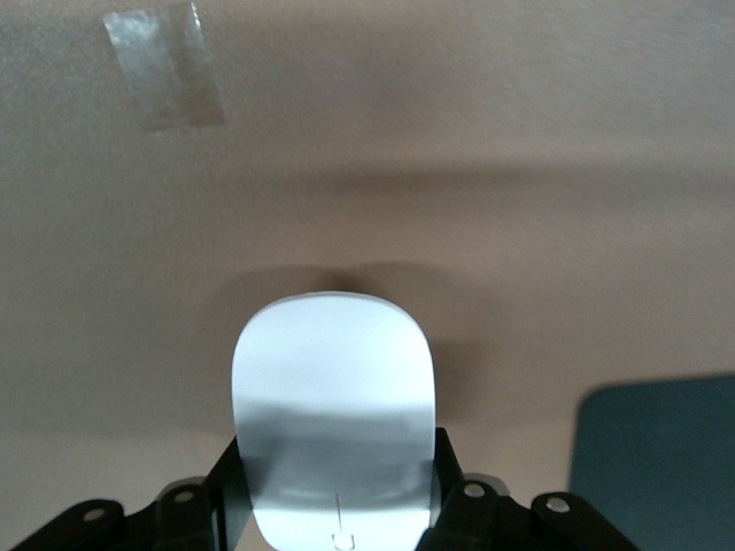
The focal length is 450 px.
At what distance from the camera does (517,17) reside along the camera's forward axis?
0.377 ft

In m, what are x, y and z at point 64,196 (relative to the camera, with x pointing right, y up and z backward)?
(-0.095, 0.026, -0.136)

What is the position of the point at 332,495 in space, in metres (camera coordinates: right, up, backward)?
(-0.012, -0.066, -0.136)

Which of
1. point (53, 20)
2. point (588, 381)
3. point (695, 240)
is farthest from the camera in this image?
point (588, 381)

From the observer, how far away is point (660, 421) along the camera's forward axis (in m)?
0.179

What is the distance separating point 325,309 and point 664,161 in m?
0.109

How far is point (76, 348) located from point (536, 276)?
0.546ft

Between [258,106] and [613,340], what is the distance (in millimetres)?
144

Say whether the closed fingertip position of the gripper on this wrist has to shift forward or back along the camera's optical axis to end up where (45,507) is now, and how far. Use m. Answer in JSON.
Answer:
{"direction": "forward", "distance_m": 0.037}

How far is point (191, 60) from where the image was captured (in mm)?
119

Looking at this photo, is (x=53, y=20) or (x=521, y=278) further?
(x=521, y=278)

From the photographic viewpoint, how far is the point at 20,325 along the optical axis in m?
0.157

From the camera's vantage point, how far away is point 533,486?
19.6 centimetres

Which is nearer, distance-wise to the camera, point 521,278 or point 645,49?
point 645,49

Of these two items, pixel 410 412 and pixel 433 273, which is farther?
pixel 433 273

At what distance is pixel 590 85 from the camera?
0.401 feet

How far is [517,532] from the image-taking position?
0.341 feet

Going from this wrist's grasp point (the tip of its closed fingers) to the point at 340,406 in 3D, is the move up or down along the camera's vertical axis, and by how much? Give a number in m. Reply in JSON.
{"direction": "up", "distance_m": 0.026}

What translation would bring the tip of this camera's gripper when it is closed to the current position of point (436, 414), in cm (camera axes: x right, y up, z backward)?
(3.7, 0.9, -1.3)

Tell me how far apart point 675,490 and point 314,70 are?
22.7cm

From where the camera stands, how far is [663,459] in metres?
0.188

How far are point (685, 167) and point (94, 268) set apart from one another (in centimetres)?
18.9

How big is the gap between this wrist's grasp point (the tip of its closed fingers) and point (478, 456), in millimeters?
61

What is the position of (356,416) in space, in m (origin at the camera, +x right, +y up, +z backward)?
(-0.004, -0.039, -0.128)

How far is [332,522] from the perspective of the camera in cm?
13.9

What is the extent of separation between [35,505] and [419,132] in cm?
23.2

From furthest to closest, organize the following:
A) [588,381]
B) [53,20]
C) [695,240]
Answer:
[588,381]
[695,240]
[53,20]
